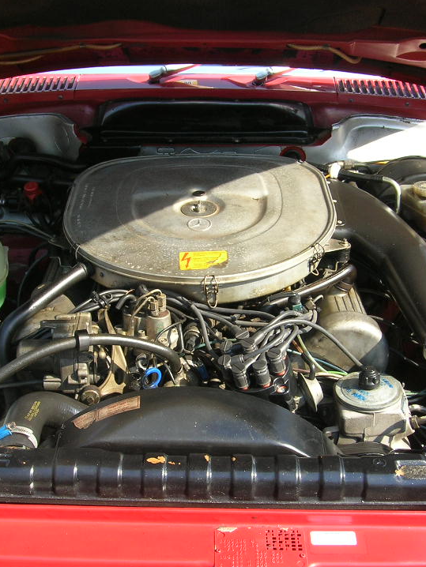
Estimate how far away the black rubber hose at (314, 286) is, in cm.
130.2
